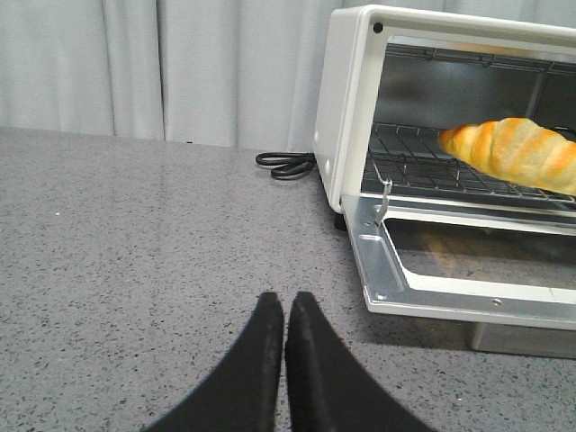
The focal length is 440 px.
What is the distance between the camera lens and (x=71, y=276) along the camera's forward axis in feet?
1.068

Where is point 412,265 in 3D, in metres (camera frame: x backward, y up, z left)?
(-0.386, -0.059, -0.108)

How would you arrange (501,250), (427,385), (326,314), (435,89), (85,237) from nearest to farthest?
1. (427,385)
2. (326,314)
3. (85,237)
4. (501,250)
5. (435,89)

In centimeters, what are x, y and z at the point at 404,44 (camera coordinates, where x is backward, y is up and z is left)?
(-36.8, 12.7, -9.6)

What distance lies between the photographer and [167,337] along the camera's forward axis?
0.904 ft

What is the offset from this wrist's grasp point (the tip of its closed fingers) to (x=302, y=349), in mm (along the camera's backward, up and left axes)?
(33, 5, -3)

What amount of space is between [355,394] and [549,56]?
0.403 meters

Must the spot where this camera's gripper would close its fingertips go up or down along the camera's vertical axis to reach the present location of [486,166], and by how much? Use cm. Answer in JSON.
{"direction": "up", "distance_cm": 6.0}

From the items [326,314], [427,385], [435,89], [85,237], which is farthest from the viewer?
[435,89]

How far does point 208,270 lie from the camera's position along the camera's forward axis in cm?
35.0

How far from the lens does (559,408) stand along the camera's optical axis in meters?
0.254

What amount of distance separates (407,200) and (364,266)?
0.440 feet

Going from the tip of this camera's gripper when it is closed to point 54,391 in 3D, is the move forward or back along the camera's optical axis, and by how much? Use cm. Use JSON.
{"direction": "forward", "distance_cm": 11.5}

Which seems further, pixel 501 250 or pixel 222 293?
pixel 501 250

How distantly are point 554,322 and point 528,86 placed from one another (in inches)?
16.11

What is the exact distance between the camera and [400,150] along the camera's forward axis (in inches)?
23.45

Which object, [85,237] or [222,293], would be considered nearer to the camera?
[222,293]

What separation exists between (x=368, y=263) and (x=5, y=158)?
1.519 feet

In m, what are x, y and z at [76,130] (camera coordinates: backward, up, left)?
(-0.661, 0.101, 0.314)

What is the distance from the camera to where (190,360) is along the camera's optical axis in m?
0.260

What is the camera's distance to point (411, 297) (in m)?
0.278

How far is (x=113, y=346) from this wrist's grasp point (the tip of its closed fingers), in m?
0.189

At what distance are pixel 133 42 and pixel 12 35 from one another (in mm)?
166

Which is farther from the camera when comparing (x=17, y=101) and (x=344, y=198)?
(x=17, y=101)

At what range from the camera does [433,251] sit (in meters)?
0.415

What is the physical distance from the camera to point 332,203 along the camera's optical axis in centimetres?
41.4

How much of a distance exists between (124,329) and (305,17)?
0.483m
